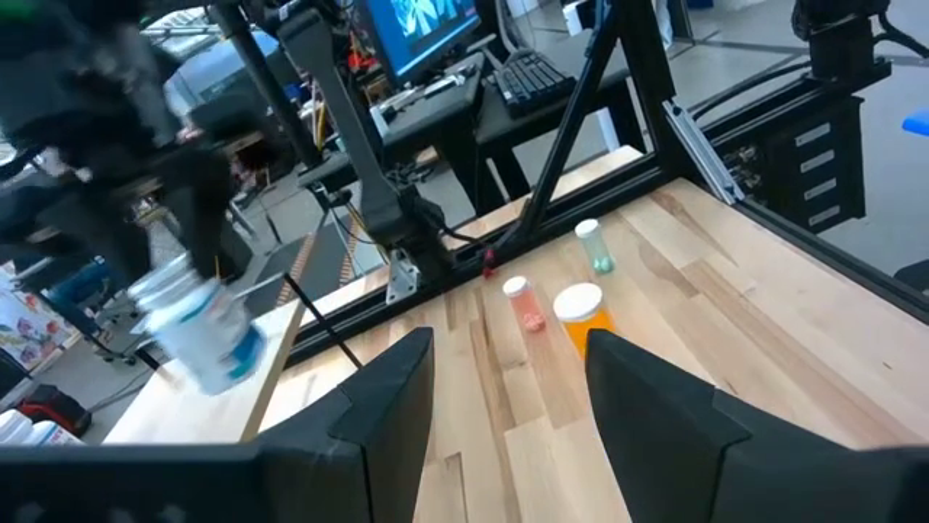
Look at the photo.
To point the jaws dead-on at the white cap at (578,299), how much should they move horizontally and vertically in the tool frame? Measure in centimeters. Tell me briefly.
Move the gripper 9 centimeters right and 12 centimeters down.

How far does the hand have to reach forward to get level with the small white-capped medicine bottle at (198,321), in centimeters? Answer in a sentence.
The approach-axis offset between the TCP and the small white-capped medicine bottle at (198,321) is 15 centimeters.

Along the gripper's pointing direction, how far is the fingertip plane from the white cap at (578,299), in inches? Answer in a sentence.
Counting only the direction the gripper points, the white cap at (578,299) is ahead of the jaw tips by 11 inches.

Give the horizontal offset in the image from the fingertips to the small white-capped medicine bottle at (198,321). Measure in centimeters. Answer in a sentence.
Lining my fingers up with the small white-capped medicine bottle at (198,321) takes a sideways move of 17 centimeters left.

